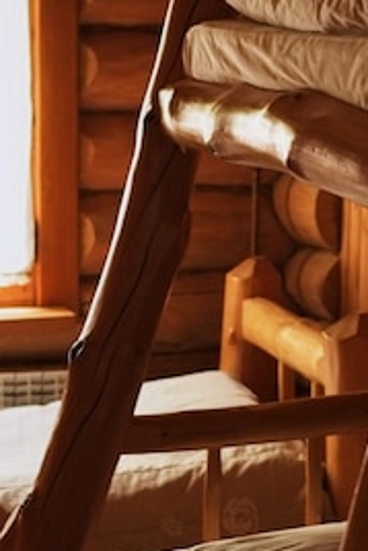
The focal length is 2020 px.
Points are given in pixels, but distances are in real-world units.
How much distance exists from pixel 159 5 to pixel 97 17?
0.65ft

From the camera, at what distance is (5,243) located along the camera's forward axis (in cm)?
628

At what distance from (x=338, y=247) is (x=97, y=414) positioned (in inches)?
80.4

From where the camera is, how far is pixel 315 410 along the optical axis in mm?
4410

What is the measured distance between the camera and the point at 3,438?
5.81m

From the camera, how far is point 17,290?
636cm

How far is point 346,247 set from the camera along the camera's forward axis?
6.25 m

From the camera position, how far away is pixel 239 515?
5319 millimetres

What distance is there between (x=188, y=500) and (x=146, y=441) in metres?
0.86

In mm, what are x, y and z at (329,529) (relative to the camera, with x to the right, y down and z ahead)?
(319, 555, 4384)

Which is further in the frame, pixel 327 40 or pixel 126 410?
pixel 126 410

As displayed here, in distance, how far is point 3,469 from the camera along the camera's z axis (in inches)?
214

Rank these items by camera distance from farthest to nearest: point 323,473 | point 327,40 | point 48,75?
1. point 48,75
2. point 323,473
3. point 327,40

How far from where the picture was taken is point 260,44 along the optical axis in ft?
12.8

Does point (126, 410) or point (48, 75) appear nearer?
point (126, 410)

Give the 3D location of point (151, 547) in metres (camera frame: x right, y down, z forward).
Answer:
(-0.09, 0.71, 5.21)

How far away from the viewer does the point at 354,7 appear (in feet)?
11.4

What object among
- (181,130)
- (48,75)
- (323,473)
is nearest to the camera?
(181,130)

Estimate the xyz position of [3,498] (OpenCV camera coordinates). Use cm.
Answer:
(-46, 57, 516)

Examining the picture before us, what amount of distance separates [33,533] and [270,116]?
121 cm

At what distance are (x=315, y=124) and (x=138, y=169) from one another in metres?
1.00

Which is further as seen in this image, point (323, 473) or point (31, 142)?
point (31, 142)

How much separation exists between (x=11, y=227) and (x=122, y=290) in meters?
1.90
